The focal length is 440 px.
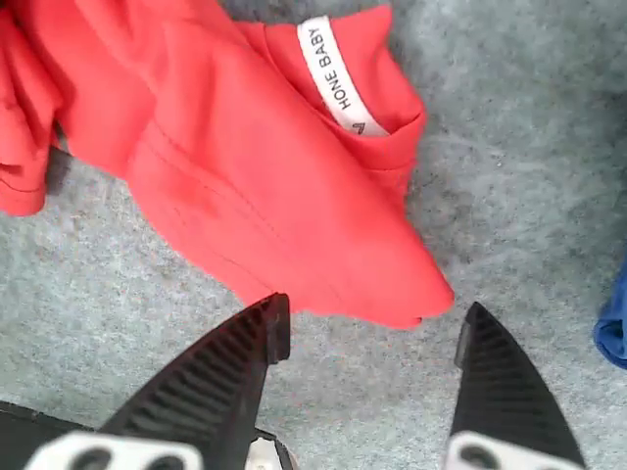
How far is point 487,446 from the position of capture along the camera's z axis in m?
0.07

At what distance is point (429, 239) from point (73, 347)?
198 millimetres

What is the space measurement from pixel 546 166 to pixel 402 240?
0.07m

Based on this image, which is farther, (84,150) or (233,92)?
(84,150)

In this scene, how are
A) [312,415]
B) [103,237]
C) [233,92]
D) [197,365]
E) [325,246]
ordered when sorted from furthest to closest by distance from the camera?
[312,415] > [103,237] > [325,246] > [233,92] > [197,365]

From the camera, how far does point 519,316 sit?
213 mm

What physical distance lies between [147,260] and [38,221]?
5.0 cm

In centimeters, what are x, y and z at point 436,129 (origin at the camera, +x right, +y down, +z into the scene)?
(4.3, -4.0, 16.8)

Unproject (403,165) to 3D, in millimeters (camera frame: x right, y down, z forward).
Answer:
(29, -25, 160)

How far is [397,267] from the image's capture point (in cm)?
15.7

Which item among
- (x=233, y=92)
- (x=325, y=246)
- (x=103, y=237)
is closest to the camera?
(x=233, y=92)

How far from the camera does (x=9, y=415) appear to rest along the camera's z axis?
10.65 inches

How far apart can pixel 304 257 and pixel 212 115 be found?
0.06 metres

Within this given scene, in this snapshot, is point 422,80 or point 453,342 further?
point 453,342

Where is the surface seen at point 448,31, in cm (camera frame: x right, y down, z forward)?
(4.3, -6.9, 15.0)

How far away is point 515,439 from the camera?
7.9 centimetres

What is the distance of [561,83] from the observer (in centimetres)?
15.7

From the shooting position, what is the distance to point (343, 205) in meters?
0.15

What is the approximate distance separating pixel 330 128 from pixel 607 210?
0.398 feet

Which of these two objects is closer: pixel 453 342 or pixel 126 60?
pixel 126 60

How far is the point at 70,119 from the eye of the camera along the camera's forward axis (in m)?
0.16

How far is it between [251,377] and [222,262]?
0.09 metres

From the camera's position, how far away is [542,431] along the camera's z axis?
0.08 meters
